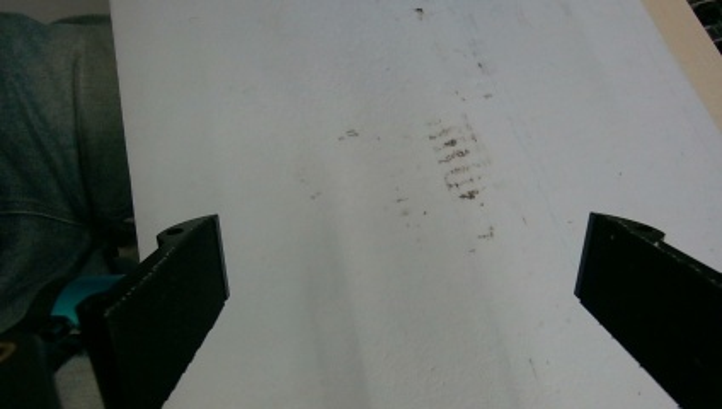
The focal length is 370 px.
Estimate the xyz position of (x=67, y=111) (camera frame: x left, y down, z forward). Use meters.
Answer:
(0.264, -0.083, 0.330)

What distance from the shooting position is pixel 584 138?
32.1cm

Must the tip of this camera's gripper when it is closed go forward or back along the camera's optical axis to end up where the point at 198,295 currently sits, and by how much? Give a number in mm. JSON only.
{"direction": "back", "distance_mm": 28}

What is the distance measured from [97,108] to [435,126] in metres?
0.31

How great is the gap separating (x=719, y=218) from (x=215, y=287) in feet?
1.35

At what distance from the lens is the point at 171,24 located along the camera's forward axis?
30.0 centimetres

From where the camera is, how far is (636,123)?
13.18 inches

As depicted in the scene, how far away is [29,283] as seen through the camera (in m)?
0.29

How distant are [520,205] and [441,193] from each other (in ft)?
0.21

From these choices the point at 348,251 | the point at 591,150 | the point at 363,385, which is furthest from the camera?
the point at 591,150

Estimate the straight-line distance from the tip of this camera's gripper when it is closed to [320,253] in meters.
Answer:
0.15

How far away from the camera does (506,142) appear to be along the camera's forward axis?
309mm

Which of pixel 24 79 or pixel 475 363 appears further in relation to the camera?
pixel 24 79

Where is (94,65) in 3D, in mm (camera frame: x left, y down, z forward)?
(247, -128, 341)

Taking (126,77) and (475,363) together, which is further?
(126,77)

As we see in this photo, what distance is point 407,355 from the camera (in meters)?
0.25

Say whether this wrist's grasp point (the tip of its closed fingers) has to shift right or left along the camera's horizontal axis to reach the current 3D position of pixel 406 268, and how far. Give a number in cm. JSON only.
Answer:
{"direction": "right", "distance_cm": 2.4}

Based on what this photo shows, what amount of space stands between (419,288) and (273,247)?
0.350 feet

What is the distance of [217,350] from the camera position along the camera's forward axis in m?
0.23

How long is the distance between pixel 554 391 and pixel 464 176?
0.540 ft

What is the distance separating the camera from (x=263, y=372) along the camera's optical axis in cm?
23.3

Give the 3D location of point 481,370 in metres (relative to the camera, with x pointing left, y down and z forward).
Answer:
(-0.082, 0.114, 0.251)

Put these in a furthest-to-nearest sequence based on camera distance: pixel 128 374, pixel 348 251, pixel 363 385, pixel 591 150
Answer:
pixel 591 150 → pixel 348 251 → pixel 363 385 → pixel 128 374

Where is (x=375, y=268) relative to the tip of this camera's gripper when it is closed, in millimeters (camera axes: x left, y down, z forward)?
(-2, 39, 150)

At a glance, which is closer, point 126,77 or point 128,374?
point 128,374

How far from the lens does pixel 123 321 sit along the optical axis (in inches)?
2.40

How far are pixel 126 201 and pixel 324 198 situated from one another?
229mm
